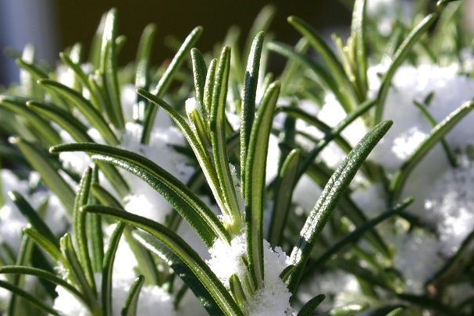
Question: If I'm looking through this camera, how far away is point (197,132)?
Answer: 12.6 cm or so.

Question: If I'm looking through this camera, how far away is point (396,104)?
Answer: 16.7 cm or so.

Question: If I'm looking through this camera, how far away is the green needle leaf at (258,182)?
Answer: 12.0 cm or so.

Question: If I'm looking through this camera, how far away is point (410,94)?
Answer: 16.8 cm or so.

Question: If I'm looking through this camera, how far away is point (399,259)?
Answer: 16.2 cm or so.

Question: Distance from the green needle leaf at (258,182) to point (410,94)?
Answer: The distance is about 5.7 cm.

